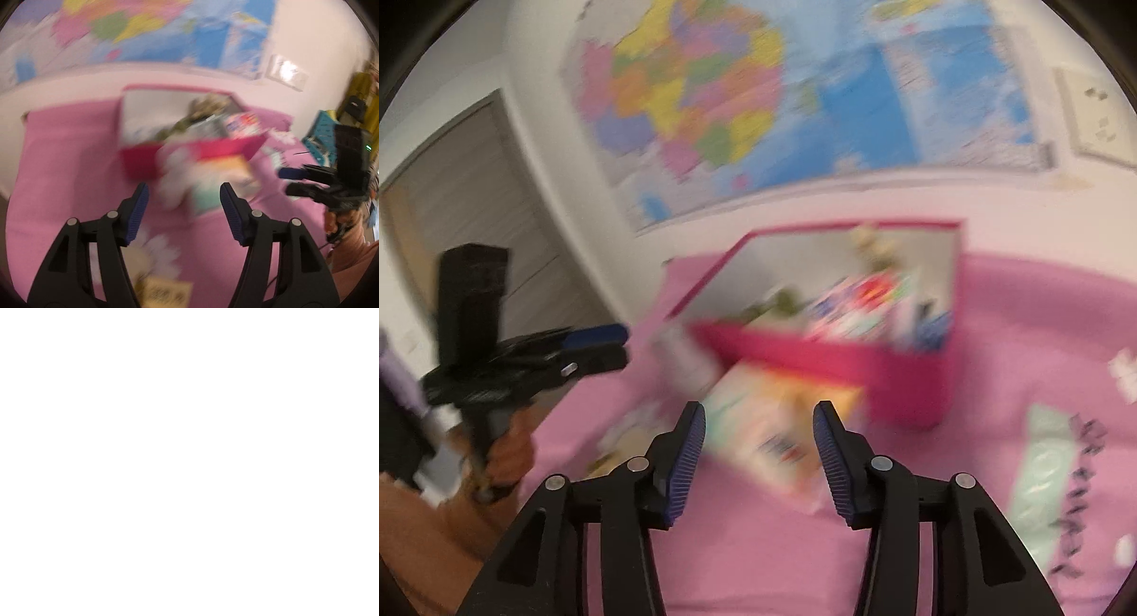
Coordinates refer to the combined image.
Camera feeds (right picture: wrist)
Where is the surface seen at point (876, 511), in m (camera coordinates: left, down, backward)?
(-0.030, 0.047, -0.062)

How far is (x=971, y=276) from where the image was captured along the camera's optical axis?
248 mm

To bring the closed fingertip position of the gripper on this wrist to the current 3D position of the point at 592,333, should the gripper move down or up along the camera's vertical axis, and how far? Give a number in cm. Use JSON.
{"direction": "up", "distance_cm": 3.5}

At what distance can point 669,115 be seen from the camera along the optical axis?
37.9 cm

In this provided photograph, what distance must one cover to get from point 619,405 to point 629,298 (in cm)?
100.3

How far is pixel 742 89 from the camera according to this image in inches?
11.06

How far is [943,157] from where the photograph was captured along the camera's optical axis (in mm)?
211

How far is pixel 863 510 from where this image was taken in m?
0.062

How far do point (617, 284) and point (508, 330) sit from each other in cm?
62.4

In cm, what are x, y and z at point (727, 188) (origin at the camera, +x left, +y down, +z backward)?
(5.4, -23.6, -43.7)

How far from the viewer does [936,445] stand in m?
0.184

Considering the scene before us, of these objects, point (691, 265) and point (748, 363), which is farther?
point (691, 265)

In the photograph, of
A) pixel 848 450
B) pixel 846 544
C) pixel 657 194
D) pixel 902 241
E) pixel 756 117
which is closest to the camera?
pixel 848 450

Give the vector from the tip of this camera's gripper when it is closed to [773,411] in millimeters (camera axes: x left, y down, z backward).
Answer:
(-9, 21, -81)

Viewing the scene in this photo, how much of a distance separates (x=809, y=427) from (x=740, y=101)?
390 millimetres

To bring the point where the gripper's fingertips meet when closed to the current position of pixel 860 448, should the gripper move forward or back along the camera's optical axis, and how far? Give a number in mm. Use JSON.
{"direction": "back", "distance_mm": 45}

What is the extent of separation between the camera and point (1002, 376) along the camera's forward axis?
0.624 feet

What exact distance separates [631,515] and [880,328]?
15.1 cm

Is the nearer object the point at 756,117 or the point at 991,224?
the point at 991,224

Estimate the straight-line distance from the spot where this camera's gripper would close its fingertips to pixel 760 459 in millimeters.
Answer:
74

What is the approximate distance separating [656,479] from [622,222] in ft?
2.965

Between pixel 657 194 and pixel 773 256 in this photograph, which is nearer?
pixel 773 256

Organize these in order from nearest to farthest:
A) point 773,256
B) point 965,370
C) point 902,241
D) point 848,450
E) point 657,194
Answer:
point 848,450
point 965,370
point 902,241
point 773,256
point 657,194

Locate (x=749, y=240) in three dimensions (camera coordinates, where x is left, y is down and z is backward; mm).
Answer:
(14, -129, -398)

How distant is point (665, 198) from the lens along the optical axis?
0.562m

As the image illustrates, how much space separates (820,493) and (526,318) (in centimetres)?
149.1

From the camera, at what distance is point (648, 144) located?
0.467 metres
